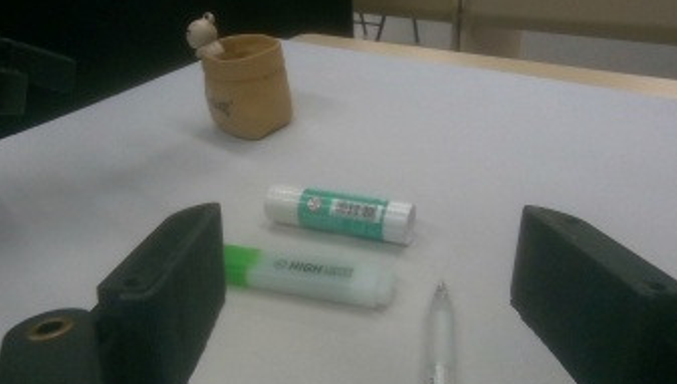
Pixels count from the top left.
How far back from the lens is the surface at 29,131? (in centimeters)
About 48.0 cm from the camera.

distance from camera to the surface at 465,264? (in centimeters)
It's 25.3 cm away.

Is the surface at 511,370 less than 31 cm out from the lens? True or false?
True

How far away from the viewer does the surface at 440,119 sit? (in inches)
I'd estimate 15.9 in.

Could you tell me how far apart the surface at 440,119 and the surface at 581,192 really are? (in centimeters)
My estimate is 14.4 cm.

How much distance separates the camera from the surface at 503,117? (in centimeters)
Approximately 39.3 cm.

